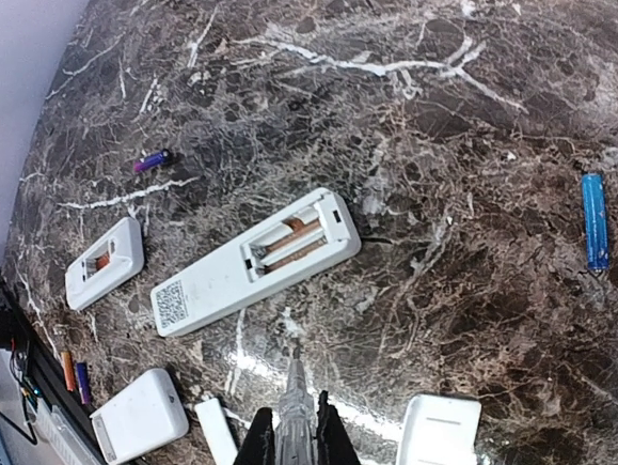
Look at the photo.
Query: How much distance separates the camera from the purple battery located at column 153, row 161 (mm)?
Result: 283 mm.
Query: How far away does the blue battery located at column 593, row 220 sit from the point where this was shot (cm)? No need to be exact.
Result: 13 cm.
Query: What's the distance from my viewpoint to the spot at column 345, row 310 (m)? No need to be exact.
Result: 0.19 m.
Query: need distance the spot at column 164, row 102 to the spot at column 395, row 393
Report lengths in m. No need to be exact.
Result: 0.30 m.
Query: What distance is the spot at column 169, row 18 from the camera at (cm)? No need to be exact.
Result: 34 cm.
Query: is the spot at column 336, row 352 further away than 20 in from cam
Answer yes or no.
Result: No.
